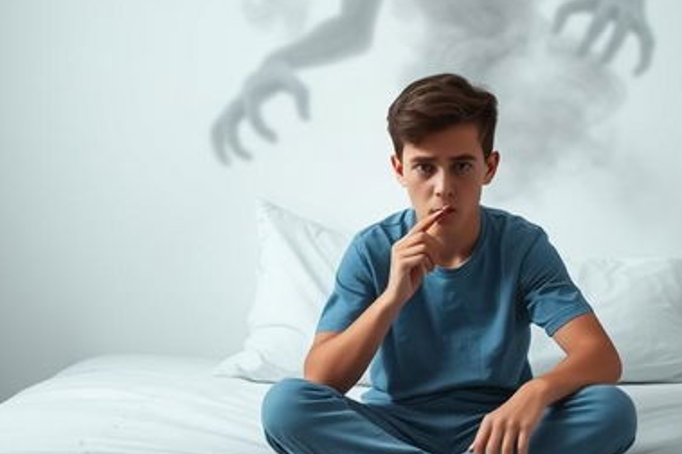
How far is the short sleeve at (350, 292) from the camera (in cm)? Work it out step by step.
Edges: (365, 234), (326, 337)
Physical span ≈ 18.3 cm
Apparent span = √((365 − 326)² + (337 − 234)²) = 110 px
Focal length ≈ 1080 px
Depth = focal length × physical span / apparent span = 1080 × 18.3 / 110 = 179.7 cm
